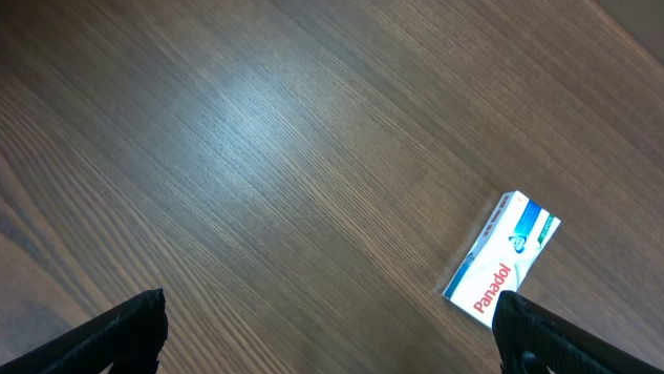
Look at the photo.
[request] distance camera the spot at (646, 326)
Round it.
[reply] Around 33 centimetres
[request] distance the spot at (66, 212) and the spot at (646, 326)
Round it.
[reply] Around 57 centimetres
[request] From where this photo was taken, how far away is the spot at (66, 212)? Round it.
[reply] Around 31 centimetres
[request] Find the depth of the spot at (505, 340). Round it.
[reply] Around 9 centimetres
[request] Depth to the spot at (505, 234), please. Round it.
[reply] Around 31 centimetres
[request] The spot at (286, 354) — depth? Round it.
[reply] Around 30 centimetres
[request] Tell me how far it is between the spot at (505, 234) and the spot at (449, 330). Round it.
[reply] Around 10 centimetres
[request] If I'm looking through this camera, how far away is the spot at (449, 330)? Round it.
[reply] Around 32 centimetres
